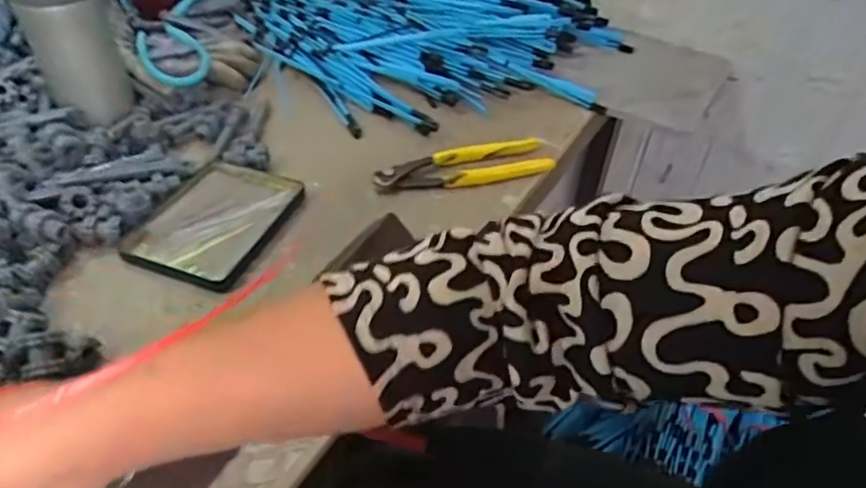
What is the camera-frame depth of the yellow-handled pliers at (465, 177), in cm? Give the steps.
Edges: (373, 183), (552, 158)
Physical size across the line of sight ≈ 16.5 cm
Apparent size = √((552 - 373)² + (183 - 158)²) = 181 px
Focal length ≈ 620 px
Distance = focal length × physical size / apparent size = 620 × 16.5 / 181 = 56.5 cm
